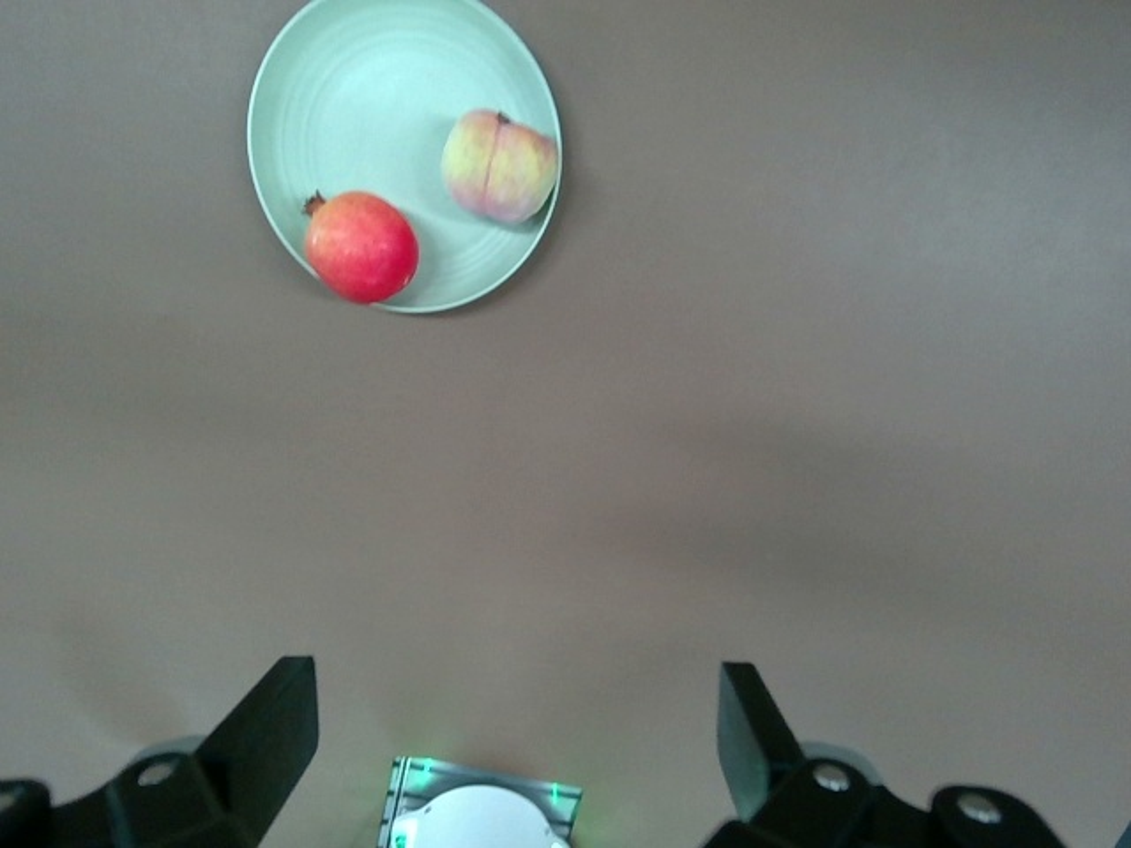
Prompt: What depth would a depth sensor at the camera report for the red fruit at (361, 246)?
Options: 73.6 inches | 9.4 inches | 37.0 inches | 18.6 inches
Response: 18.6 inches

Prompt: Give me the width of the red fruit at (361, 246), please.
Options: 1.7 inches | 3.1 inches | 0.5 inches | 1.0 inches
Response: 3.1 inches

